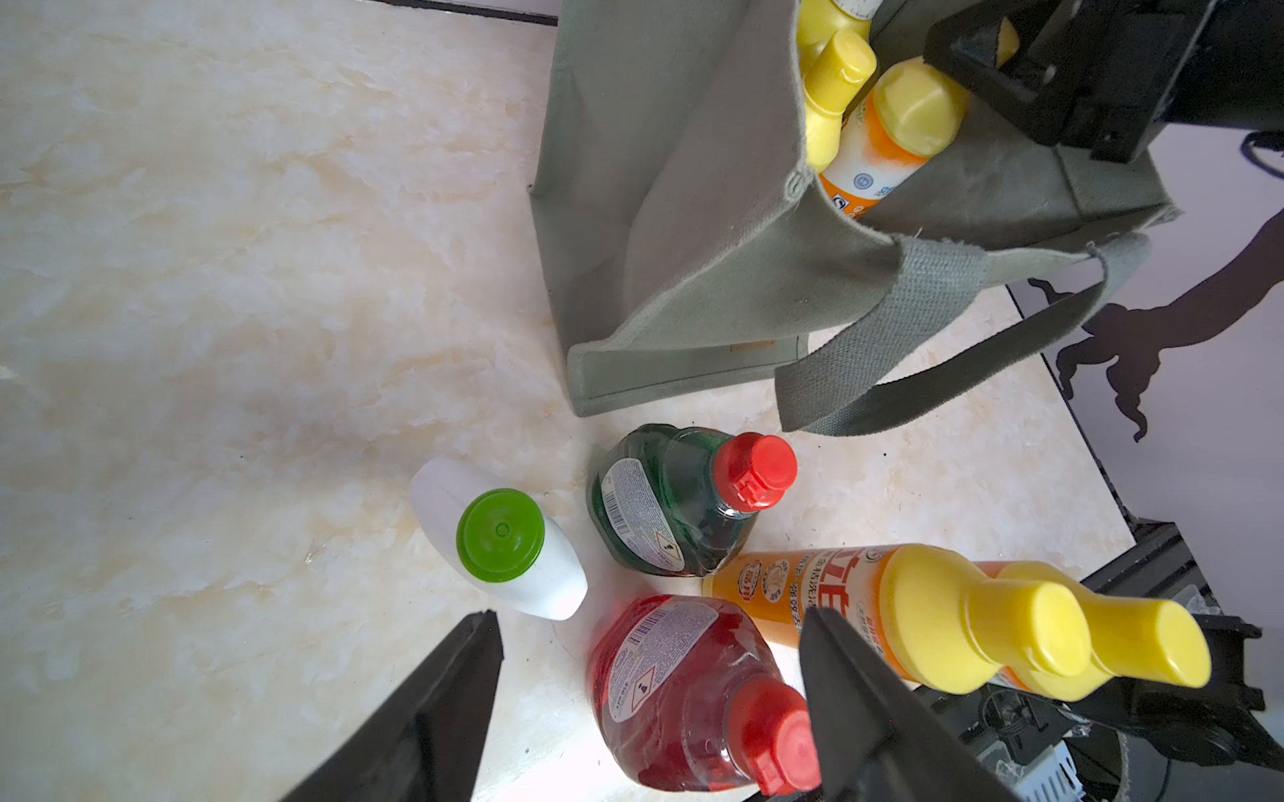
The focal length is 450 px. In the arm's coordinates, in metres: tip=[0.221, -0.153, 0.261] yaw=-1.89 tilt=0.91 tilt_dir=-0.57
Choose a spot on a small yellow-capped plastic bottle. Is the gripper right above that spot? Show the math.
Small yellow-capped plastic bottle: pixel (1147, 639)
Where the gripper would land: (571, 614)
Offset right in the picture ≈ 0.205 m
Offset up in the picture ≈ -0.008 m
Picture right, in the arm's axes = (cos(yaw), sin(yaw)) = (cos(-1.89), sin(-1.89)) = (-0.314, -0.949)
Picture up, in the arm's axes = (-sin(yaw), cos(yaw)) = (0.949, -0.314)
Move = offset right × picture right + offset up × picture up = 0.205 × (-0.314, -0.949) + (-0.008) × (0.949, -0.314) = (-0.072, -0.192) m
Target = tip + move = (0.221, -0.153) + (-0.072, -0.192) = (0.149, -0.345) m
Distance to move = √((-0.072)² + (-0.192)²) = 0.205 m
Lined up (within 0.02 m)? 0.205 ≥ 0.02, so no
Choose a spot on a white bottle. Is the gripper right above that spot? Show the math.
White bottle: pixel (488, 527)
Where the gripper would land: (571, 614)
Offset right in the picture ≈ -0.036 m
Offset up in the picture ≈ 0.026 m
Picture right, in the arm's axes = (cos(yaw), sin(yaw)) = (cos(-1.89), sin(-1.89)) = (-0.314, -0.949)
Picture up, in the arm's axes = (-sin(yaw), cos(yaw)) = (0.949, -0.314)
Move = offset right × picture right + offset up × picture up = -0.036 × (-0.314, -0.949) + 0.026 × (0.949, -0.314) = (0.036, 0.026) m
Target = tip + move = (0.221, -0.153) + (0.036, 0.026) = (0.257, -0.127) m
Distance to move = √(0.036² + 0.026²) = 0.044 m
Lined up (within 0.02 m)? 0.044 ≥ 0.02, so no
